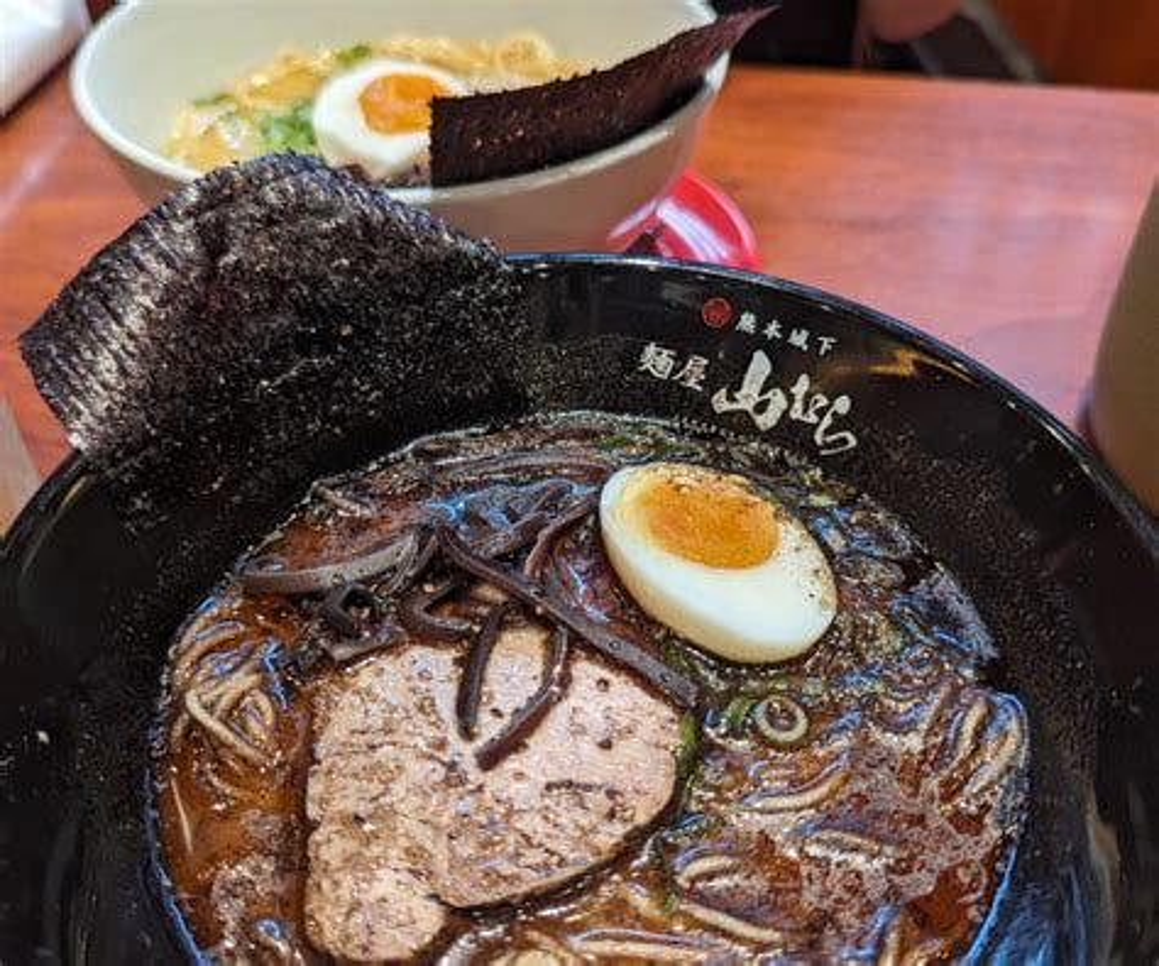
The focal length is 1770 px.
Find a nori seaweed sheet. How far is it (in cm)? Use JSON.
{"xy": [270, 336], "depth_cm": 37.5}
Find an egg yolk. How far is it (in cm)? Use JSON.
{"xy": [707, 519], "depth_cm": 37.5}
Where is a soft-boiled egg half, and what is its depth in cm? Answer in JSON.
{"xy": [717, 561], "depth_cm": 36.8}
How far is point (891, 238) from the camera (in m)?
0.497
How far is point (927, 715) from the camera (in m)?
0.355
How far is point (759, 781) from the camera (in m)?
0.343
